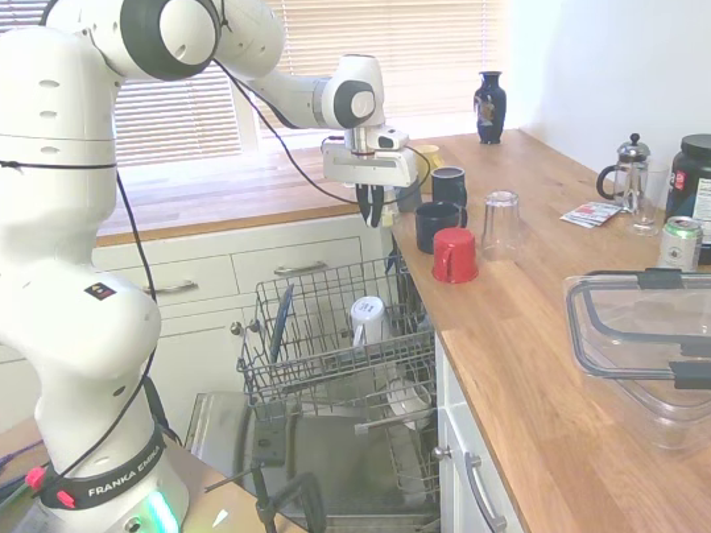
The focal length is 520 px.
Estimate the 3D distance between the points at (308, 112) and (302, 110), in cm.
1.2
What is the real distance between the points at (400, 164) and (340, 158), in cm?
13.6
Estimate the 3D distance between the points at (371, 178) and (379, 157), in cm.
5.0
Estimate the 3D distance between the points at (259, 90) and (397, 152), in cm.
27.9
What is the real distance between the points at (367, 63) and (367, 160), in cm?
19.1
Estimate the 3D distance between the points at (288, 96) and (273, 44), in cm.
21.7
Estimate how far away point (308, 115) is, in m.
0.930
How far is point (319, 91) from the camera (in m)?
0.907
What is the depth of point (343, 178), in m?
1.083
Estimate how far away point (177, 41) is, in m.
0.538
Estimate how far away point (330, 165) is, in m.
1.084
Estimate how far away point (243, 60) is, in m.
0.710
